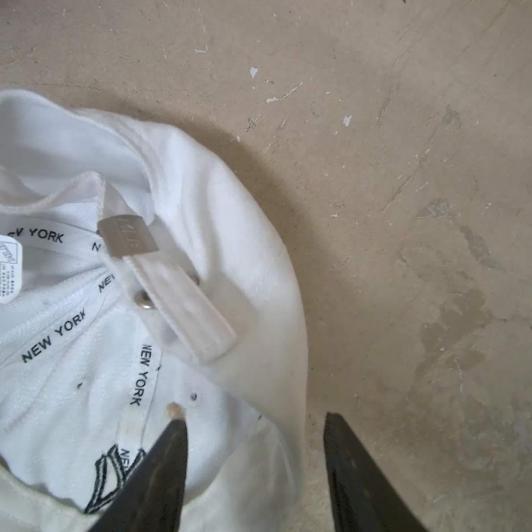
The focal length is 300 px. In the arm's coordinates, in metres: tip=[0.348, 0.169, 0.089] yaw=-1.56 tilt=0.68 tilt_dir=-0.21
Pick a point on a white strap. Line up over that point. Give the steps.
White strap: at (182, 313)
Spot straight below the gripper: (232, 388)
Offset right in the image ≈ -0.027 m
Offset up in the image ≈ 0.036 m
Image right, in the arm's axes = (cos(yaw), sin(yaw)) = (cos(-1.56), sin(-1.56)) = (0.011, -1.000)
Image up, in the arm's axes = (-sin(yaw), cos(yaw)) = (1.000, 0.011)
Move = offset right × image right + offset up × image up = -0.027 × (0.011, -1.000) + 0.036 × (1.000, 0.011) = (0.036, 0.027) m
Goal = tip + move = (0.348, 0.169) + (0.036, 0.027) = (0.384, 0.196) m
Distance to move = √(0.036² + 0.027²) = 0.045 m
Lined up already (within 0.02 m)? 0.045 ≥ 0.02, so no
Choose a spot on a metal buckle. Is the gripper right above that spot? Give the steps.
Metal buckle: at (129, 236)
Spot straight below the gripper: (232, 388)
Offset right in the image ≈ -0.050 m
Offset up in the image ≈ 0.067 m
Image right, in the arm's axes = (cos(yaw), sin(yaw)) = (cos(-1.56), sin(-1.56)) = (0.011, -1.000)
Image up, in the arm's axes = (-sin(yaw), cos(yaw)) = (1.000, 0.011)
Move = offset right × image right + offset up × image up = -0.050 × (0.011, -1.000) + 0.067 × (1.000, 0.011) = (0.066, 0.051) m
Goal = tip + move = (0.348, 0.169) + (0.066, 0.051) = (0.414, 0.220) m
Distance to move = √(0.066² + 0.051²) = 0.083 m
Lined up (within 0.02 m)? 0.083 ≥ 0.02, so no
